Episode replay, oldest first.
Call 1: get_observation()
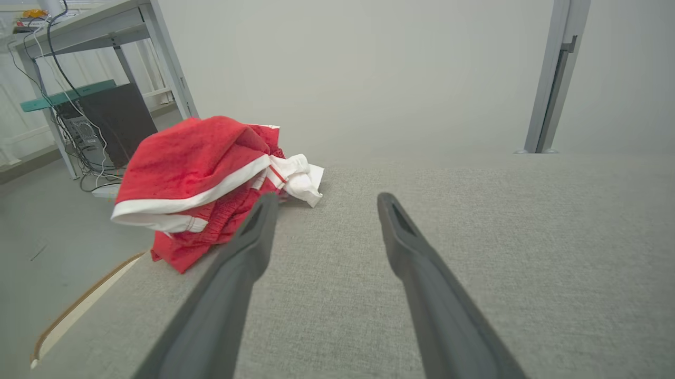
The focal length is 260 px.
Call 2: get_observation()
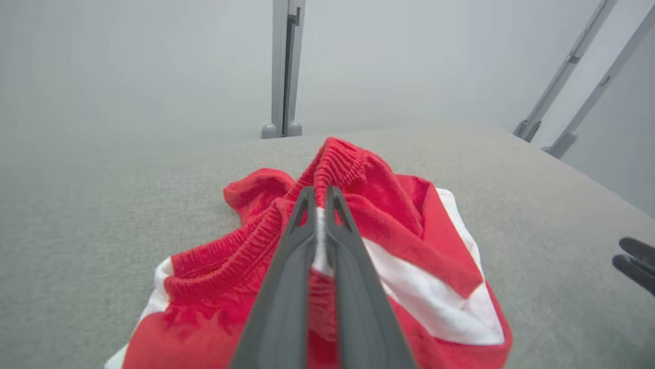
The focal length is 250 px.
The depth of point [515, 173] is 355 mm.
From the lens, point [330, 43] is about 575 mm away.
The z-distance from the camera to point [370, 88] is 683 mm.
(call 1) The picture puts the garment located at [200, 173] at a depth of 245 mm.
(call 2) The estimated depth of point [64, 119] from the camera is 464 mm.
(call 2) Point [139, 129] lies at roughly 528 mm from the camera.
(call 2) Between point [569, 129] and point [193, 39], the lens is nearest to point [193, 39].
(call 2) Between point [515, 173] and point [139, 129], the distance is 701 mm.
